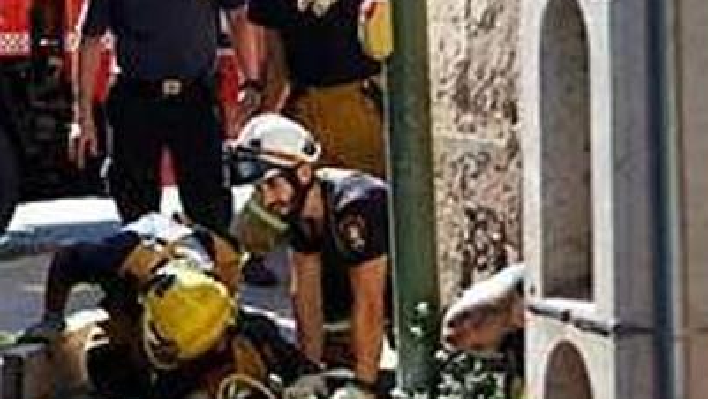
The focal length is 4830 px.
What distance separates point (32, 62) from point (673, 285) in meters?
17.6

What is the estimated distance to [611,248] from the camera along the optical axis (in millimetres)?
6944

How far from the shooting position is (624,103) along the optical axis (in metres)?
6.83

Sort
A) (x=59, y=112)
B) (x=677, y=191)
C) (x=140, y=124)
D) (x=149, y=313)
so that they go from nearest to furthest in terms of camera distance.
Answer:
(x=677, y=191) < (x=149, y=313) < (x=140, y=124) < (x=59, y=112)

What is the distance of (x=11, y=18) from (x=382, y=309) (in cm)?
843

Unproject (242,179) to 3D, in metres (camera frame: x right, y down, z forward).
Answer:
(-0.38, -0.07, 16.34)

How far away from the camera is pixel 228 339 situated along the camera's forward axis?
14626mm

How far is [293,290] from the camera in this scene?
16.4m

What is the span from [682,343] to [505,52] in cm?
762

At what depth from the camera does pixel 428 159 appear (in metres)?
15.2

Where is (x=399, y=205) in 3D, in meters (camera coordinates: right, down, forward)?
(0.14, 0.02, 15.20)

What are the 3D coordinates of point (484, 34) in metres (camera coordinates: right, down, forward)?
(0.40, -0.50, 14.65)

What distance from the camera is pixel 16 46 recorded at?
24.2m

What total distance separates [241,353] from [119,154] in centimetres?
374

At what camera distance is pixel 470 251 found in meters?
15.0

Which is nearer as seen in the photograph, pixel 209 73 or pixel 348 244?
pixel 348 244

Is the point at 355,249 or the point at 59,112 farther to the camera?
the point at 59,112

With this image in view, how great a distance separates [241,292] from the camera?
61.5 feet

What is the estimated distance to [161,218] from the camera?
54.7 feet

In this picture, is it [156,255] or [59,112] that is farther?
[59,112]

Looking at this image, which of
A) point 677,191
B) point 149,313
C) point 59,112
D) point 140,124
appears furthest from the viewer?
point 59,112

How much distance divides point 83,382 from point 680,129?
991cm

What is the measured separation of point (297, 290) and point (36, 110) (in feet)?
27.8
